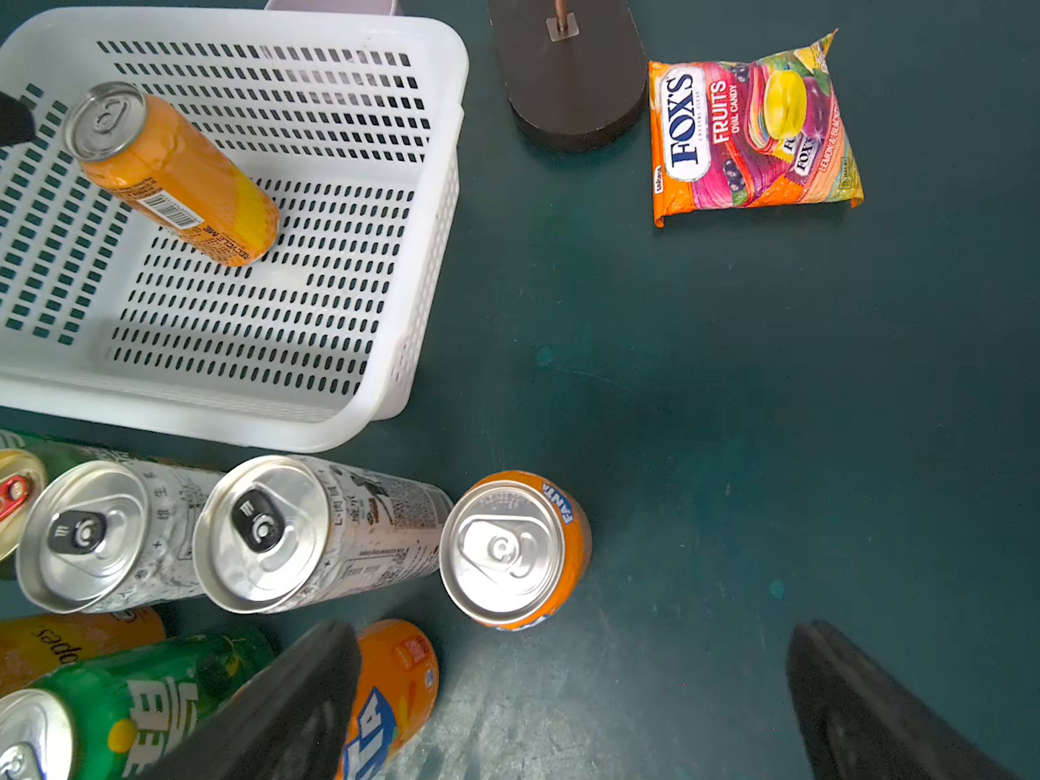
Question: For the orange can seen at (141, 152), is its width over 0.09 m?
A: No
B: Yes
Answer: A

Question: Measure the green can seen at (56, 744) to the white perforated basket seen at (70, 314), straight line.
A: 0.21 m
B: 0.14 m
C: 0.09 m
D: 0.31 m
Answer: D

